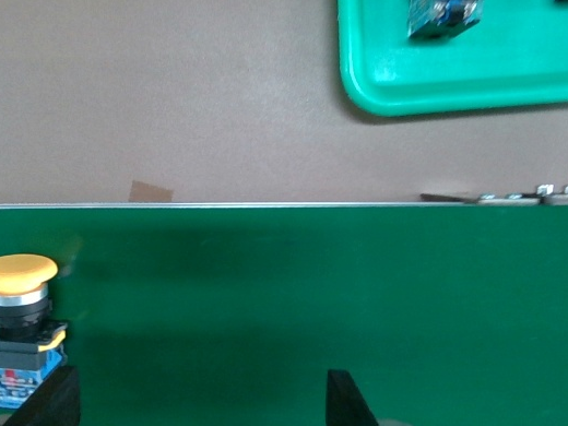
After spinning the image a half circle, would the green tray at [519, 58] lie left or right of centre?
A) left
B) right
A
The orange-yellow button at [14, 274] sits toward which compass direction, east or west, if this photo was taken with the camera level and looking south?
A) west
B) east
B
If the gripper must move toward the orange-yellow button at [14, 274], should it shift left or right in this view?
A) left
B) right
A
